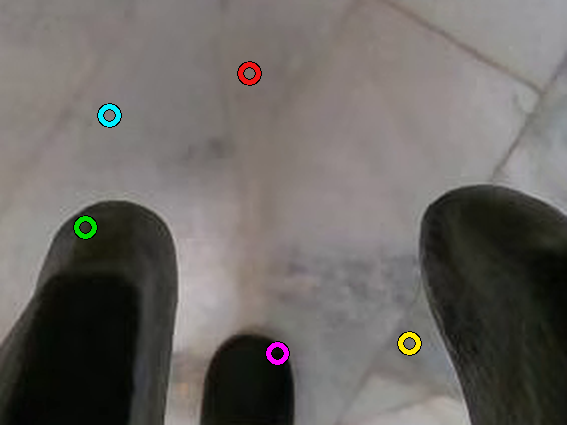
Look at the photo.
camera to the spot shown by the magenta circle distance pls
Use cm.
64.0 centimeters
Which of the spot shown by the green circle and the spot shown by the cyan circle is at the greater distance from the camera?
The spot shown by the cyan circle
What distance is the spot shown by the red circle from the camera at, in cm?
64.6 centimeters
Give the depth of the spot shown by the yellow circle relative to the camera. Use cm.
65.0 centimeters
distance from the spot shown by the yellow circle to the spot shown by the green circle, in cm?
58.1 centimeters
